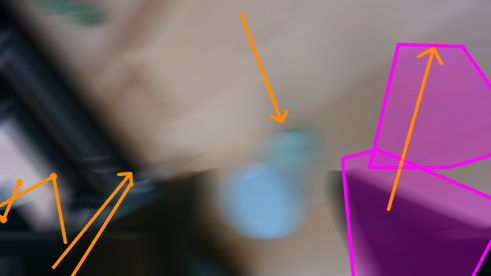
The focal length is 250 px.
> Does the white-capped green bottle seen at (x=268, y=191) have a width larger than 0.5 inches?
yes
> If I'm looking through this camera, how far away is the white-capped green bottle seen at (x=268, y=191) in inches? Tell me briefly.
3.2 inches or so.
